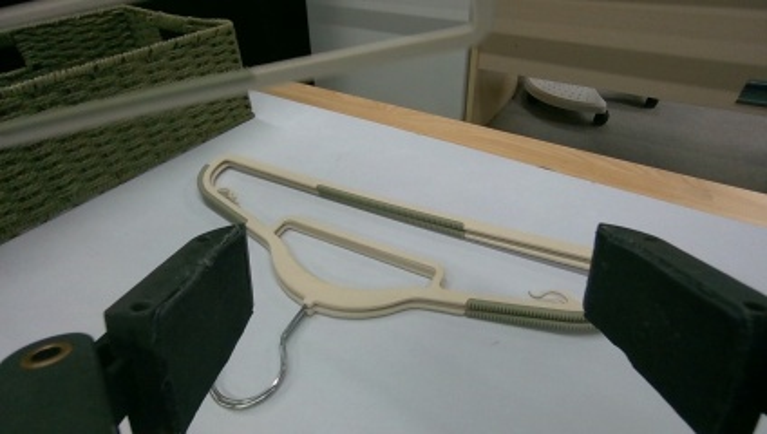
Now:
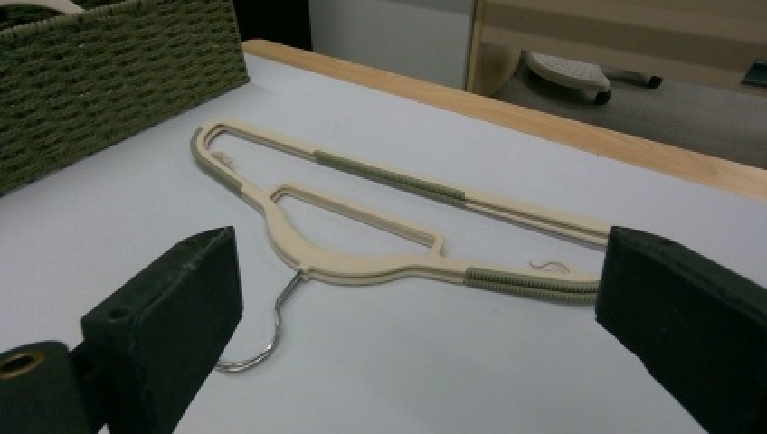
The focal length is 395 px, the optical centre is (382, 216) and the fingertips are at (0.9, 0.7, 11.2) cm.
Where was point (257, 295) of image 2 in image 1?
[263, 331]
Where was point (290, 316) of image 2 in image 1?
[295, 352]
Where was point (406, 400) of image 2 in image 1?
out of view
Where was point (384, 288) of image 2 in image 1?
[387, 321]
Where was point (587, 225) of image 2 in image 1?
[584, 254]
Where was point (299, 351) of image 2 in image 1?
[305, 386]
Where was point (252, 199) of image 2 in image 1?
[257, 235]
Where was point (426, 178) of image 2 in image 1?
[426, 210]
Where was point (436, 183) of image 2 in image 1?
[437, 215]
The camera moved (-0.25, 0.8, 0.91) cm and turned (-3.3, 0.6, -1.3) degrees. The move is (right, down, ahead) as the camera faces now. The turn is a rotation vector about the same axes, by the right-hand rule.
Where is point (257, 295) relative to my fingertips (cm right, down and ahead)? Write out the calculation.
Same point in image 1: (263, 331)
Lens distortion: small
Corrected for the turn = (263, 331) rotated by (3.3, -0.6, 1.3) degrees = (258, 304)
Parallax in y = 304 − 295 = 9 px, too small to triangulate
Estimated depth ≈ 26.4 cm
Right of the camera = (x − centre x) × depth / focal length = (257 − 382) × 26.4 / 395 = -8.4 cm
Down from the camera = (y − centre y) × depth / focal length = (295 − 216) × 26.4 / 395 = 5.3 cm
From the fingertips = (right, down, depth) − fingertips = (-8.4, 5.3, 26.4) − (0.9, 0.7, 11.2) = (-9.3, 4.6, 15.2) cm
Would the fingertips close on that exact spot? no
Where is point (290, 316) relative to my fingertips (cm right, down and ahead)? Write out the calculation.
Same point in image 1: (295, 352)
Lens distortion: small
Corrected for the turn = (295, 352) rotated by (3.3, -0.6, 1.3) degrees = (289, 325)
Parallax in y = 325 − 316 = 9 px, too small to triangulate
Estimated depth ≈ 25.2 cm
Right of the camera = (x − centre x) × depth / focal length = (290 − 382) × 25.2 / 395 = -5.9 cm
Down from the camera = (y − centre y) × depth / focal length = (316 − 216) × 25.2 / 395 = 6.4 cm
From the fingertips = (right, down, depth) − fingertips = (-5.9, 6.4, 25.2) − (0.9, 0.7, 11.2) = (-6.8, 5.7, 14.0) cm
Would the fingertips close on that exact spot? no
